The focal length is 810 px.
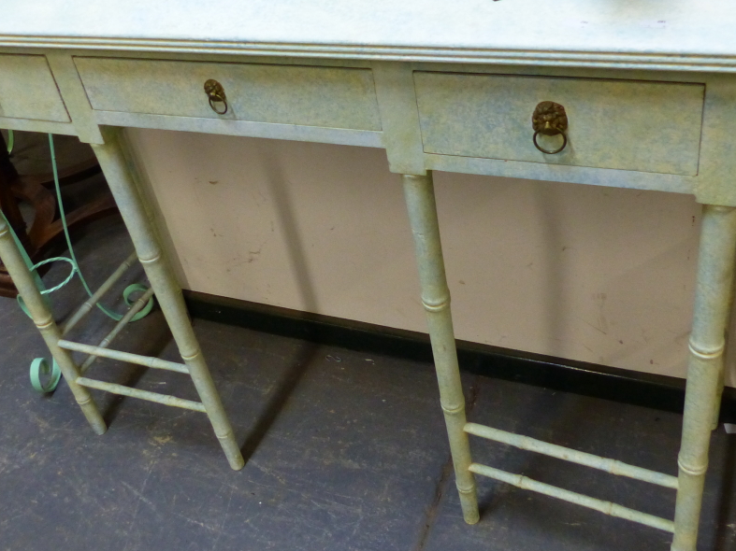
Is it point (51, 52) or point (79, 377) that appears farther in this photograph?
point (79, 377)

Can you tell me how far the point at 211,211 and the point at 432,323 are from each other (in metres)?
0.80

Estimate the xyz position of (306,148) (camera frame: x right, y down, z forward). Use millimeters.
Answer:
(-131, -270, 1699)

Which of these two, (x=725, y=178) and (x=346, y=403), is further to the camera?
(x=346, y=403)

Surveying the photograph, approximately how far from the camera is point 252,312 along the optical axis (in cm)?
212

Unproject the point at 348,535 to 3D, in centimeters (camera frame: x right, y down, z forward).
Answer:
(-4, 52, 165)

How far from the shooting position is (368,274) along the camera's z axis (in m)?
1.88

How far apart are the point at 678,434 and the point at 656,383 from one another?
11 centimetres

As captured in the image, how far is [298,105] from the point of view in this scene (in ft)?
3.64

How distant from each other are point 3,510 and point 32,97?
39.3 inches

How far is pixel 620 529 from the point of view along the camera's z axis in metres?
1.58

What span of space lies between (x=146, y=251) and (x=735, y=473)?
1.22 m

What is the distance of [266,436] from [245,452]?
0.06 meters

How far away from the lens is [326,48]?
1.00 metres

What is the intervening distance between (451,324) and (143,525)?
0.85 m

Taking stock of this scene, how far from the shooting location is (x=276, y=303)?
2.08 m

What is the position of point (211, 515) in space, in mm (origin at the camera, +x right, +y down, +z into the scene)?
(-331, 506, 1731)

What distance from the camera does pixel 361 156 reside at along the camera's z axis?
165cm

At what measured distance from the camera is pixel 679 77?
0.88m

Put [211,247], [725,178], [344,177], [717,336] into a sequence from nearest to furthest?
[725,178] → [717,336] → [344,177] → [211,247]

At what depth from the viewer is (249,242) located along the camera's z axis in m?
1.96

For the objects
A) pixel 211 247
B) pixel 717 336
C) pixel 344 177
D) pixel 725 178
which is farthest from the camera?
pixel 211 247

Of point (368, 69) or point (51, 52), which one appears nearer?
point (368, 69)
